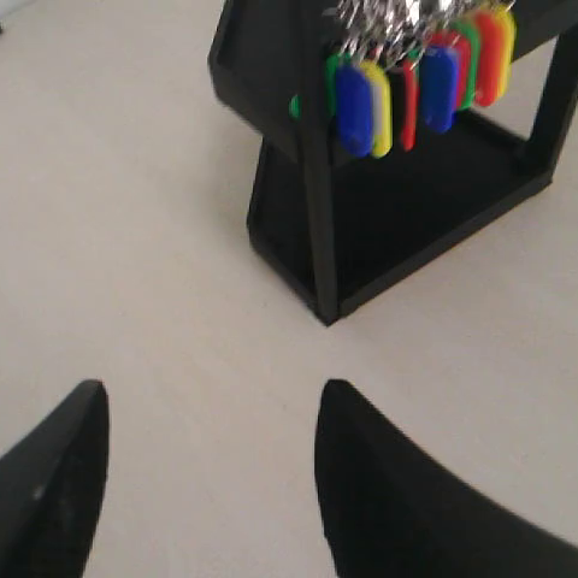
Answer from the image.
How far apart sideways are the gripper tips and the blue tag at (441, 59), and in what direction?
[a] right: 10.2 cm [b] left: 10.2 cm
a
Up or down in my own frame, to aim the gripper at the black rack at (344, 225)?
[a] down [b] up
a
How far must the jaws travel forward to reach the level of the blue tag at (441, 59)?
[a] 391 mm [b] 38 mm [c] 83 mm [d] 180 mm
d
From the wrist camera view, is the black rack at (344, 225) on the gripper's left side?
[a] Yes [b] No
b
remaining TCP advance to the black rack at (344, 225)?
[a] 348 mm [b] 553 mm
a
